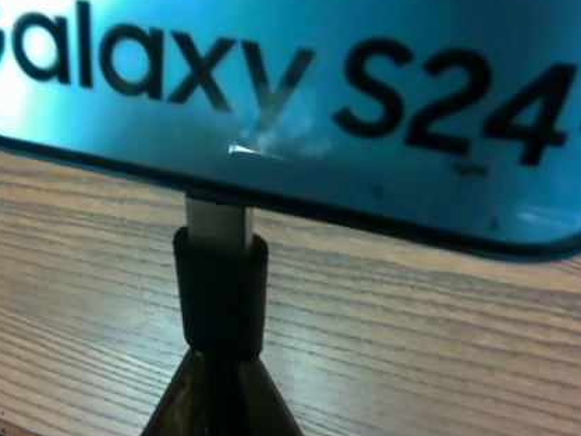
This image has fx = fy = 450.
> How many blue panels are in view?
One
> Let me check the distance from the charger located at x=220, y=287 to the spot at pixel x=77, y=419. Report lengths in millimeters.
248 millimetres
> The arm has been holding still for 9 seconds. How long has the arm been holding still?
9 seconds
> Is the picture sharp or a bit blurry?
A bit blurry
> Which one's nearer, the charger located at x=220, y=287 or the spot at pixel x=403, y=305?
the charger located at x=220, y=287
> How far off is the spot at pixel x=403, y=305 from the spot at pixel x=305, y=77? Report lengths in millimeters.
208 millimetres
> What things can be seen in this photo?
A blue panel with lettering, a black connector, a wood-grain surface
